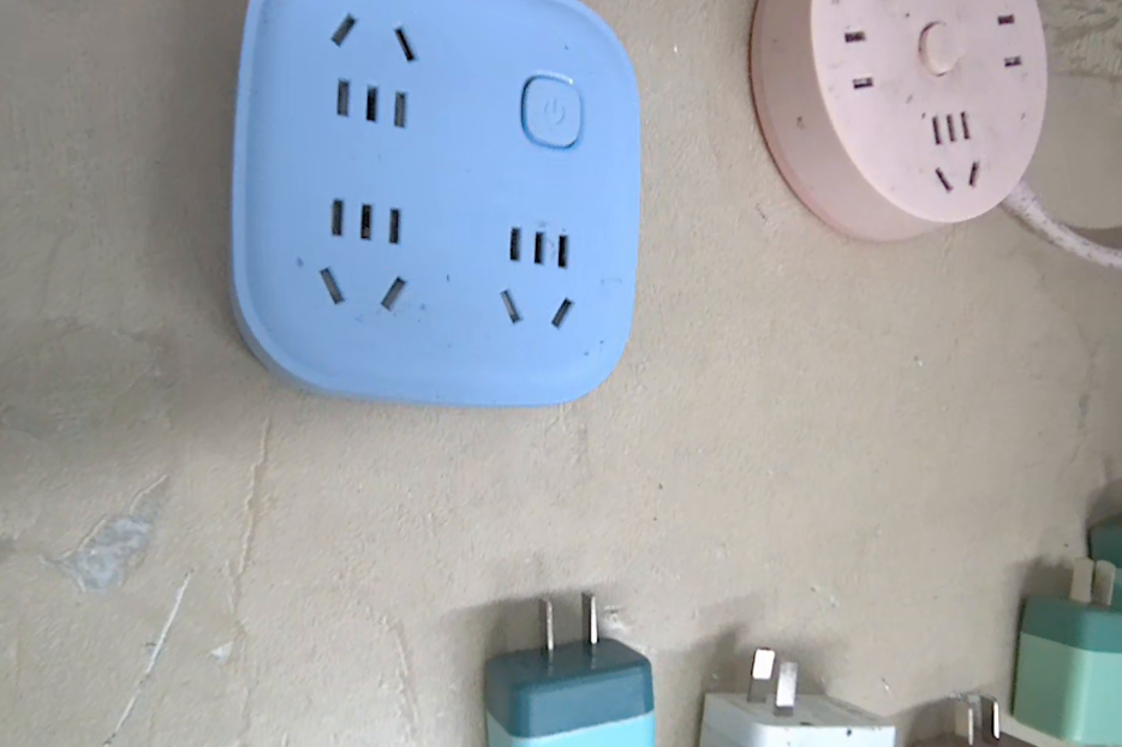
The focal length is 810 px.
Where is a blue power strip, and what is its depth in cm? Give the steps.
Pixel: (436, 169)
Edge pixels: (239, 63), (633, 73)
Apparent size = sqrt((633 - 239)^2 + (73 - 63)^2) = 394 px
Physical size: about 8.6 cm
Depth = focal length * physical size / apparent size = 810 * 8.6 / 394 = 17.7 cm
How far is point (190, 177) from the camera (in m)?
0.185
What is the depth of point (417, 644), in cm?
21.5
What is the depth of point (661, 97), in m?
0.228
